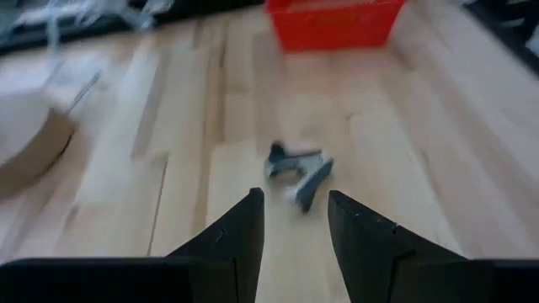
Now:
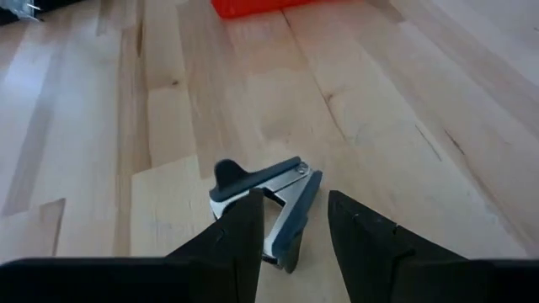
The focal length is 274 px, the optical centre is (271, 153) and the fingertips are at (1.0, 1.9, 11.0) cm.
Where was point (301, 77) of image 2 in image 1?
[331, 101]
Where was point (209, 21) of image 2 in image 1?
[273, 51]
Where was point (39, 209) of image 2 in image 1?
[150, 161]
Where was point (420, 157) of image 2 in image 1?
[400, 163]
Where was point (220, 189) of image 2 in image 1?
[270, 161]
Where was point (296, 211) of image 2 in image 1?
[313, 178]
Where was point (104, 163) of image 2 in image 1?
[195, 135]
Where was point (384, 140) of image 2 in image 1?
[379, 150]
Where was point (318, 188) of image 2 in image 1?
[329, 169]
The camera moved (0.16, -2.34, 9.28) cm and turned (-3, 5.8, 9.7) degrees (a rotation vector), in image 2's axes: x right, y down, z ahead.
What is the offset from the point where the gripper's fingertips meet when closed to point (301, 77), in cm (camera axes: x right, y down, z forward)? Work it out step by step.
Match in image 1: (331, 101)
Lens distortion: small
Without the rotation = (331, 101) rotated by (3, -5.8, -9.7) degrees = (292, 80)
Disparity in x = 292 - 301 = -9 px, too small to triangulate
Depth by eye: about 20.5 cm
Right of the camera = (x - centre x) * depth / focal length = (301 - 271) * 20.5 / 274 = 2.2 cm
Down from the camera = (y - centre y) * depth / focal length = (77 - 153) * 20.5 / 274 = -5.7 cm
Offset = (right, down, depth) - fingertips = (2.2, -5.7, 20.5) - (1.0, 1.9, 11.0) = (1.2, -7.6, 9.5) cm
Between the fingers? no
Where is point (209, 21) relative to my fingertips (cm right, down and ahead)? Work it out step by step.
Match in image 1: (273, 51)
Lens distortion: small
Without the rotation = (273, 51) rotated by (3, -5.8, -9.7) degrees = (226, 37)
Disparity in x = 226 - 209 = 17 px
Pixels from centre = 226 - 271 = -45 px
Depth = (focal length * move right - pixels from centre * move ahead) / disparity = (274 * 0.16 - (-45) * 9.28) / 17 = (43.84 - (-417.6)) / 17 = 461.44 / 17 = 27.1 cm
Right of the camera: about -6.3 cm
Down from the camera: about -13.3 cm
Offset = (right, down, depth) - fingertips = (-6.3, -13.3, 27.1) - (1.0, 1.9, 11.0) = (-7.3, -15.2, 16.1) cm
Between the fingers? no
